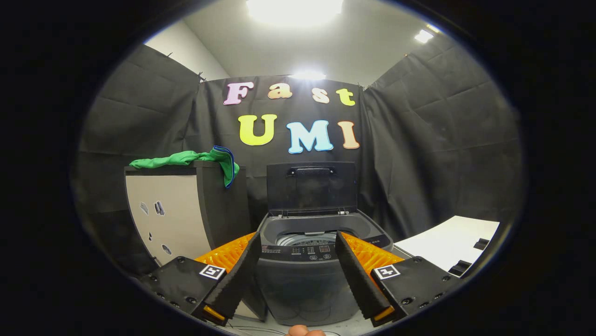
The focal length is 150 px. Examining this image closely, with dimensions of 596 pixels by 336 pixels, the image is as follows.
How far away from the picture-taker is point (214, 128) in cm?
106.3

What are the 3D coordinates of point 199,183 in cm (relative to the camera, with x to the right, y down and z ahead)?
(-22.9, 2.3, 28.6)

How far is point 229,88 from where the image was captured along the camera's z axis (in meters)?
1.136

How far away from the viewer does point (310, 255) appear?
0.332 meters

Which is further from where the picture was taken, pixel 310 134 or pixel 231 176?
pixel 310 134

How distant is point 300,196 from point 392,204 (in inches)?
30.12

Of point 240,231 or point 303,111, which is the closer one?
point 240,231

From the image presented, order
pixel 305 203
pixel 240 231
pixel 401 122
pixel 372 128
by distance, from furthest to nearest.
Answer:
pixel 372 128, pixel 401 122, pixel 305 203, pixel 240 231

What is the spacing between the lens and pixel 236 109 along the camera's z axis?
1144 millimetres

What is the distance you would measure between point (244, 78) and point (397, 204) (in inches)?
74.73

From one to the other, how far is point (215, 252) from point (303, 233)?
51.0 centimetres

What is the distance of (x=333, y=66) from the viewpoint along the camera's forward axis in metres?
1.797

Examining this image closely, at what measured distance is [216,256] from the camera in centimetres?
8.4

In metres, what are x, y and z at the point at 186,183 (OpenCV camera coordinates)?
(-0.267, 0.024, 0.282)

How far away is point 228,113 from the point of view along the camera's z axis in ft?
3.666

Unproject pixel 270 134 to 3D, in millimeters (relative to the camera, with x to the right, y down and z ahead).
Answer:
(-247, -370, 1177)

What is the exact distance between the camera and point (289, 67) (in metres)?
1.934

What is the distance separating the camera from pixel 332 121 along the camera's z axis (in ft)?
4.081

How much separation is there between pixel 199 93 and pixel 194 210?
4.667 feet

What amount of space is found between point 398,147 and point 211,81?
6.172ft

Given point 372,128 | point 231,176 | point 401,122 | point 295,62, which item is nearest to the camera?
point 231,176

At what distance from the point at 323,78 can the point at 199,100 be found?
1.328m

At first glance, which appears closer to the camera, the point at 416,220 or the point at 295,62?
the point at 416,220
